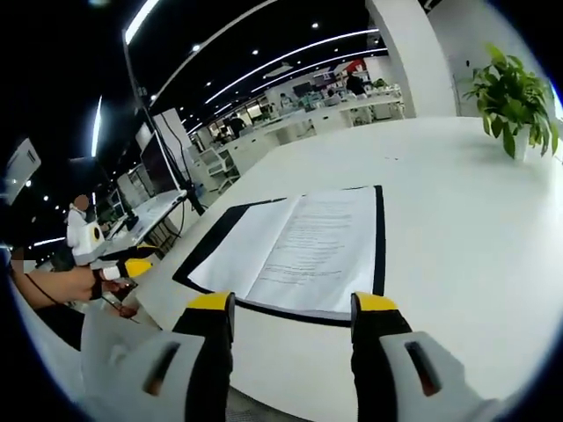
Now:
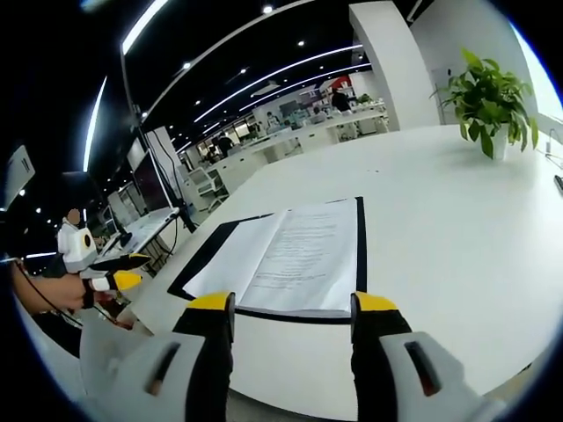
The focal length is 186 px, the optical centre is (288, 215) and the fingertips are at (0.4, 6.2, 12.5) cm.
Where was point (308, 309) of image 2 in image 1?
[321, 310]
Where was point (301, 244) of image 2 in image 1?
[314, 235]
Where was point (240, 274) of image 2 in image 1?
[249, 265]
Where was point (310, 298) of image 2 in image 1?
[323, 297]
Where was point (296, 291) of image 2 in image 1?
[309, 288]
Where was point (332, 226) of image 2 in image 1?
[349, 216]
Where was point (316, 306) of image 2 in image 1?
[330, 307]
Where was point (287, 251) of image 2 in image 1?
[299, 241]
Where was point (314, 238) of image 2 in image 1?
[329, 229]
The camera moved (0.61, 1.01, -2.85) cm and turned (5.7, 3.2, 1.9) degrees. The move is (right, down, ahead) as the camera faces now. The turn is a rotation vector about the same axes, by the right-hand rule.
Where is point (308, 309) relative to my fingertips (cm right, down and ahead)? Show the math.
In image 1: (321, 310)
Lens distortion: small
Corrected for the turn = (321, 310) rotated by (-5.7, -3.2, -1.9) degrees = (316, 333)
Parallax in y = 333 − 309 = 24 px
Pixels from centre = 333 − 215 = 118 px
Depth = (focal length × move down − pixels from centre × move ahead) / parallax = (186 × 1.01 − 118 × (-2.85)) / 24 = (187.86 − (-336.3)) / 24 = 524.16 / 24 = 21.8 cm
Right of the camera ≈ 2.5 cm
Down from the camera ≈ 12.3 cm
Offset = (right, down, depth) − fingertips = (2.5, 12.3, 21.8) − (0.4, 6.2, 12.5) = (2.1, 6.1, 9.3) cm
Between the fingers? no
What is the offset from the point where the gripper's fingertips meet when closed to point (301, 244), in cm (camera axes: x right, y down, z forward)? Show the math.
In image 1: (314, 235)
Lens distortion: small
Corrected for the turn = (314, 235) rotated by (-5.7, -3.2, -1.9) degrees = (305, 253)
Parallax in y = 253 − 244 = 9 px, too small to triangulate
Depth ≈ 35.9 cm
Right of the camera ≈ 2.4 cm
Down from the camera ≈ 5.8 cm
Offset = (right, down, depth) − fingertips = (2.4, 5.8, 35.9) − (0.4, 6.2, 12.5) = (2.0, -0.4, 23.4) cm
Between the fingers? no
